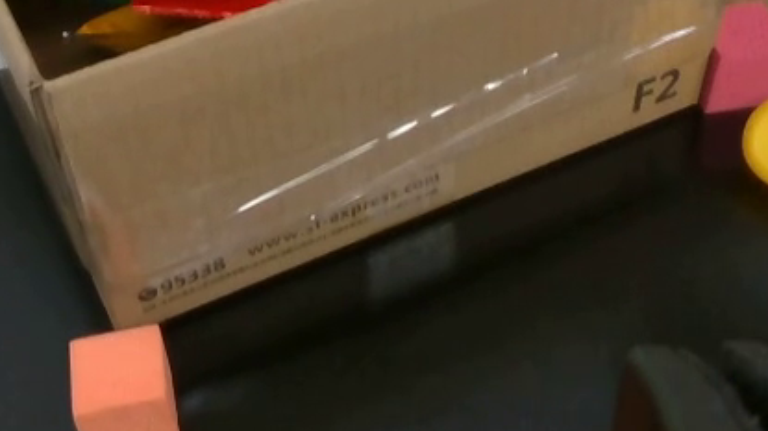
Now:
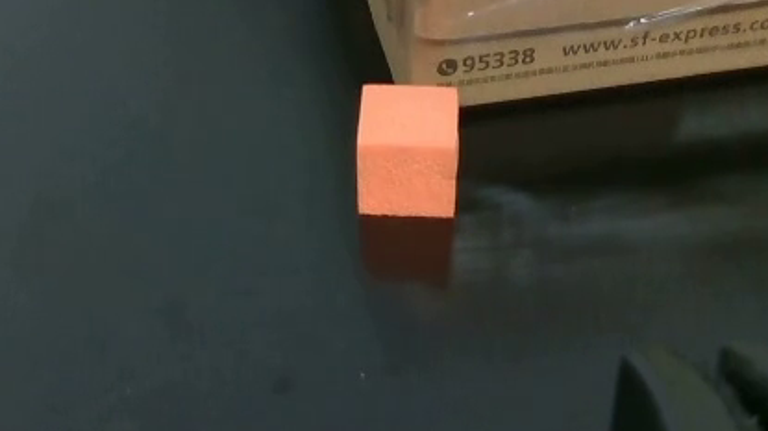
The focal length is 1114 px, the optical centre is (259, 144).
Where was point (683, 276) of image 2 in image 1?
out of view
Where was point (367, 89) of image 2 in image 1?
[73, 346]
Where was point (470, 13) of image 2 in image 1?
[154, 253]
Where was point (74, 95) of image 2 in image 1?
out of view
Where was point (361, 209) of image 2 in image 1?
out of view
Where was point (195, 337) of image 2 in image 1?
out of view
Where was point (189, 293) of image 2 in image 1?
out of view
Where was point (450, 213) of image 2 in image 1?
out of view
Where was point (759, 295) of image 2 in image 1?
out of view
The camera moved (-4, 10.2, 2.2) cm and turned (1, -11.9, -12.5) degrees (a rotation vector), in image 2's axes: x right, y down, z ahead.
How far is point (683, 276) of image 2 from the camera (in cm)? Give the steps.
In image 1: out of view, so can't triangulate
Estimated depth ≈ 39.4 cm
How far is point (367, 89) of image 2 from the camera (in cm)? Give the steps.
In image 1: (73, 346)
Lens distortion: small
Without the rotation = (73, 346) rotated by (-1, 11.9, 12.5) degrees = (263, 343)
Shift in y = 343 − 89 = 254 px
Pixels from centre = 343 − 144 = 199 px
Depth = (focal length × move down − pixels from centre × move ahead) ÷ shift = (1114 × 10.2 − 199 × 2.2) ÷ 254 = (11362.8 − 437.8) ÷ 254 = 10925 ÷ 254 = 43.0 cm
